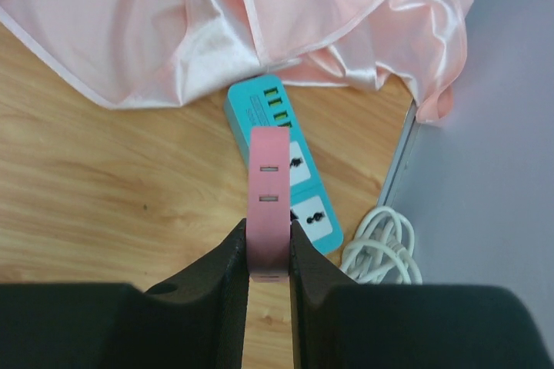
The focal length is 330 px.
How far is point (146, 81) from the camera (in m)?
0.26
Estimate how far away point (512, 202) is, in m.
0.30
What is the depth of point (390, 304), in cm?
3.3
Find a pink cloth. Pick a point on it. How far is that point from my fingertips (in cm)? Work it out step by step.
Where the fingertips would meet: at (270, 226), depth ≈ 14.9 cm
Pink cloth: at (145, 53), depth ≈ 26.5 cm
Forward = object depth - fingertip depth = 26.5 - 14.9 = 11.6 cm
Right of the fingertips ≈ -10.6 cm
Down from the fingertips ≈ -12.4 cm
Straight-line distance = √(forward² + right² + down²) = √(11.6² + (-10.6)² + (-12.4)²) = 20.0 cm
